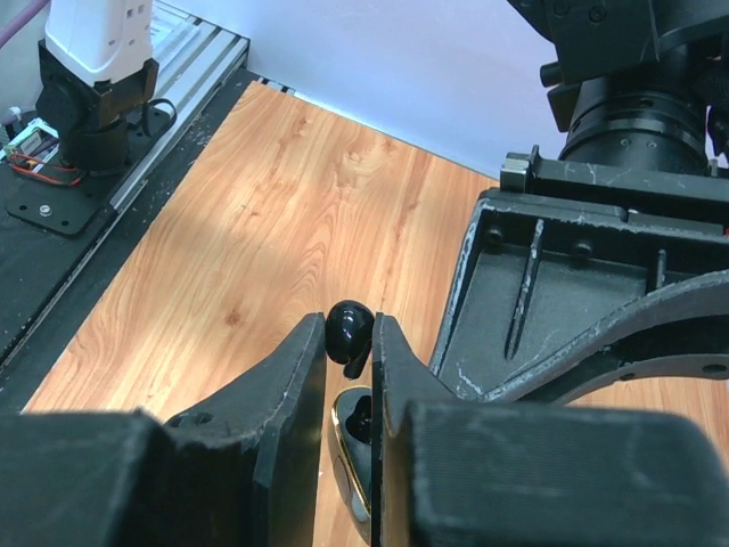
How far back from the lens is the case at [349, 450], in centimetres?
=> Roughly 15.8 cm from the viewpoint.
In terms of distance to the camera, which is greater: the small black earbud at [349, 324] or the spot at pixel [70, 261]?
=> I think the spot at pixel [70, 261].
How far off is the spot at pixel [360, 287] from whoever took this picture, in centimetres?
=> About 53.0 cm from the camera.
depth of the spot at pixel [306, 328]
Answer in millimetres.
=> The spot at pixel [306, 328] sits about 131 mm away.
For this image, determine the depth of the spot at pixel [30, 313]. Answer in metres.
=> Around 0.412 m.
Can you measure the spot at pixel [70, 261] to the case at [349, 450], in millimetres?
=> I get 399 mm.
